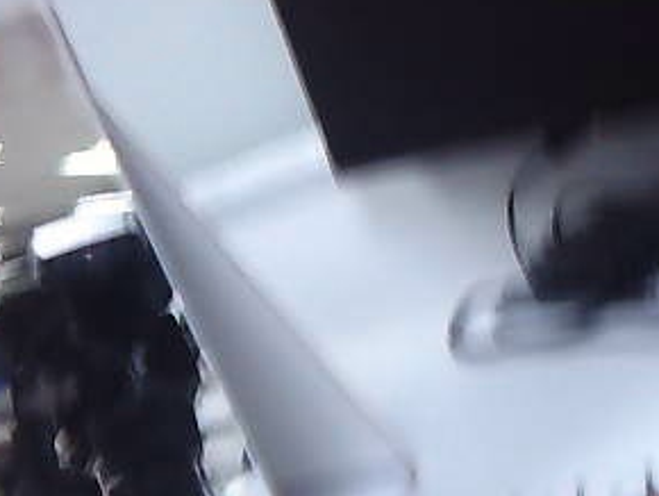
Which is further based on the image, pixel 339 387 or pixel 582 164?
pixel 582 164

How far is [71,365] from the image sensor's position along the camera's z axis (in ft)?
1.214

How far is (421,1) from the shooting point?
528 mm

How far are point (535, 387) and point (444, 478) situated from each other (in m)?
0.067

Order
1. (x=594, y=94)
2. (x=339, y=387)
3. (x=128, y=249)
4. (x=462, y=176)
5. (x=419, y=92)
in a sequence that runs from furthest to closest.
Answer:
(x=462, y=176) > (x=419, y=92) > (x=594, y=94) > (x=339, y=387) > (x=128, y=249)

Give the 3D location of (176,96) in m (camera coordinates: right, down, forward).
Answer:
(-0.104, -0.103, 0.737)

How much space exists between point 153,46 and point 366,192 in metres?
0.180

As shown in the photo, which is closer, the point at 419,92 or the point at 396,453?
the point at 396,453

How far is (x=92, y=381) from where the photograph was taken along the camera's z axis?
0.367 meters

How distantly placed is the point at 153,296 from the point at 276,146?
37.6 cm

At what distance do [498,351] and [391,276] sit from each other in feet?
0.615

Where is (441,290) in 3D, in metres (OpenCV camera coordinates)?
(0.074, 0.028, 0.682)

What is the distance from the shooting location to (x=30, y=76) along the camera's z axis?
13.57 inches

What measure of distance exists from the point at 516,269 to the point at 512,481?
273 millimetres

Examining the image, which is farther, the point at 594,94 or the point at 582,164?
the point at 582,164

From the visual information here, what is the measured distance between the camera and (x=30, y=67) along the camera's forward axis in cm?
34.3

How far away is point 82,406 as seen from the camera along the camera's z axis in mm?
371

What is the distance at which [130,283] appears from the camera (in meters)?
0.355

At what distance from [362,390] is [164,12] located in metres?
0.307

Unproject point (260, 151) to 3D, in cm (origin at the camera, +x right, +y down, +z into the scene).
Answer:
(-4.7, -6.6, 72.7)

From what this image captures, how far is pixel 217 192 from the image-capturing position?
0.719 meters

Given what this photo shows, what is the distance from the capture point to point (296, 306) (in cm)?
73.1

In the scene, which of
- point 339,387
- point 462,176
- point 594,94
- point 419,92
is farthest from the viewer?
point 462,176
